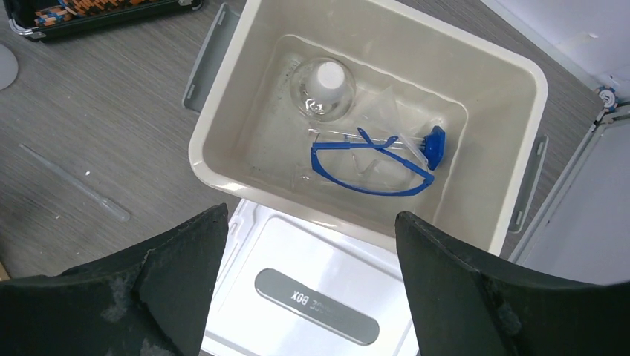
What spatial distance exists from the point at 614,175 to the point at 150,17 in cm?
65.3

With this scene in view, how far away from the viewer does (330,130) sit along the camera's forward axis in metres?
0.42

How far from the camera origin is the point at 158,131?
0.40 m

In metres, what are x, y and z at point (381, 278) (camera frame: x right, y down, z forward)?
(0.082, 0.127, 0.409)

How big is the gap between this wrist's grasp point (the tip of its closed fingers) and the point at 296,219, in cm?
25.5

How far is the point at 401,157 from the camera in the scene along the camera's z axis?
1.268ft

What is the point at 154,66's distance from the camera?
1.326 ft

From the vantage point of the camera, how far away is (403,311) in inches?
16.14

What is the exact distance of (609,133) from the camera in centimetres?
48.3

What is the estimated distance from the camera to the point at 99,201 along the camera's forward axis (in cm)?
38.8

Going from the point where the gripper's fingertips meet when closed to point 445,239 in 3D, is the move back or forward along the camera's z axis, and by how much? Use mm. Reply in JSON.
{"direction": "back", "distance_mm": 44}

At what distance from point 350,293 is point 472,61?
0.30 meters

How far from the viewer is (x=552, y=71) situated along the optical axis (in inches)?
18.56

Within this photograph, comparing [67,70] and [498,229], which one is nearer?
[498,229]

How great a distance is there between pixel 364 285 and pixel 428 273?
32.0 centimetres

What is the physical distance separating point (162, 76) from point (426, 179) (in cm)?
35.5

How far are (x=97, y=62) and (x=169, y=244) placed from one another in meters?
0.41

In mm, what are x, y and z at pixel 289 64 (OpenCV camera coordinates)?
(-36, -152, 425)

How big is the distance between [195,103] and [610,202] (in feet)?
1.72

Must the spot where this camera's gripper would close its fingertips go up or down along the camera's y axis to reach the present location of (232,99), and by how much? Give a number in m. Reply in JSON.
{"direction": "up", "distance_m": 0.092}

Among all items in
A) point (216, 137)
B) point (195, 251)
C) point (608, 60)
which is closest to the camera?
point (195, 251)

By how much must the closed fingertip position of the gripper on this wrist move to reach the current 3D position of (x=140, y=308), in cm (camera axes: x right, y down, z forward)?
(-3.9, 1.4, -7.4)

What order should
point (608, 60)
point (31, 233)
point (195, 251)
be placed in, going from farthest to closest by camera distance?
point (608, 60) → point (31, 233) → point (195, 251)

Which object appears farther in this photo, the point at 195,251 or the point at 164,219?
the point at 164,219

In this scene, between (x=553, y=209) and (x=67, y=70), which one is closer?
(x=67, y=70)

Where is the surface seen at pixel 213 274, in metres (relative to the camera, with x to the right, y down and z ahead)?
(-0.042, 0.039, 0.131)

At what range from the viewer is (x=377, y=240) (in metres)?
0.28
